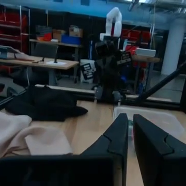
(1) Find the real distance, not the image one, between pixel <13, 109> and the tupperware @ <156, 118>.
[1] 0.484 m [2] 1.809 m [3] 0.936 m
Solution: 1
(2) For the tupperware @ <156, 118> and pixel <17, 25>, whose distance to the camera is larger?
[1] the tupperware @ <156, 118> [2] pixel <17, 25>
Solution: 2
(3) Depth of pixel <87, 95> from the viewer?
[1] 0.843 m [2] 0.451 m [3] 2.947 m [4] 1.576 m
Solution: 1
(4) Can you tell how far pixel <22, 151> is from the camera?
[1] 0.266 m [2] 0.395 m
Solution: 2
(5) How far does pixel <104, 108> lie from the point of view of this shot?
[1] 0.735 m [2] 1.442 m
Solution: 1
